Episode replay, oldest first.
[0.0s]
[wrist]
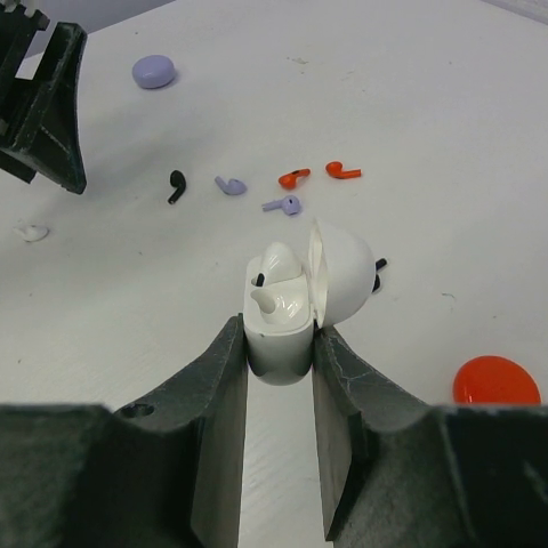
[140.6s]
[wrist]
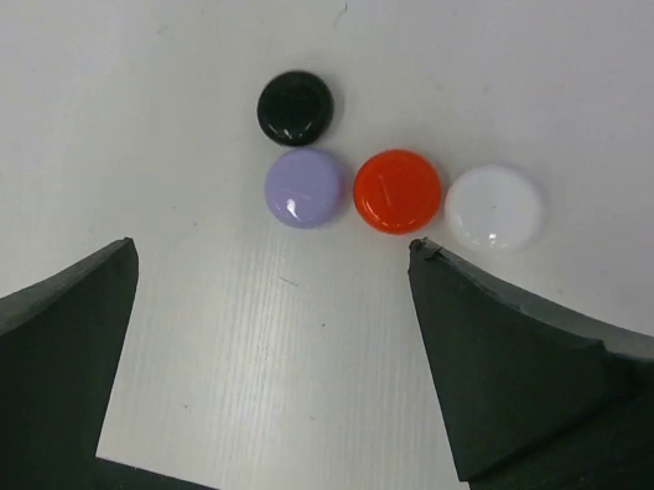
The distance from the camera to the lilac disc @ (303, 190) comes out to 29.8 cm.
